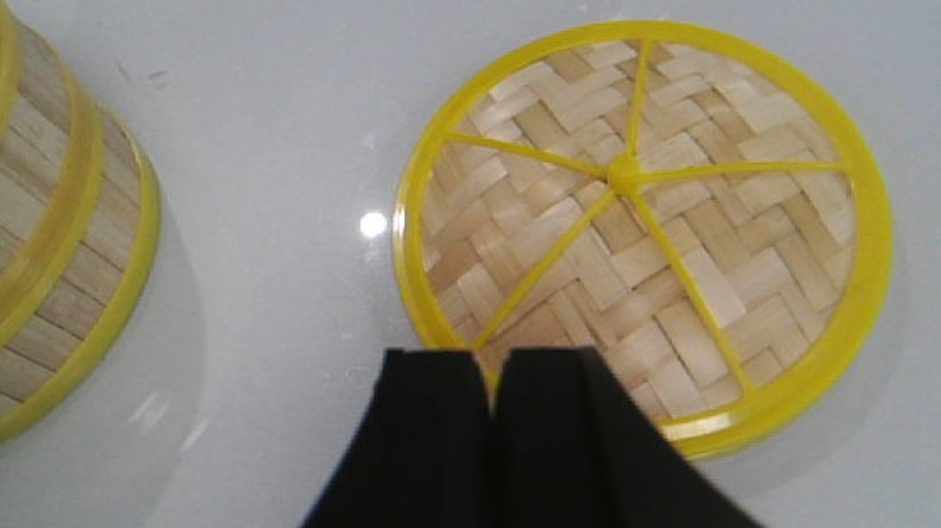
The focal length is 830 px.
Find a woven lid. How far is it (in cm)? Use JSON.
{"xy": [645, 190], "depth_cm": 36.4}
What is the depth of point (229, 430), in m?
0.378
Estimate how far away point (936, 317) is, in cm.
35.4
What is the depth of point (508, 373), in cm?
11.5
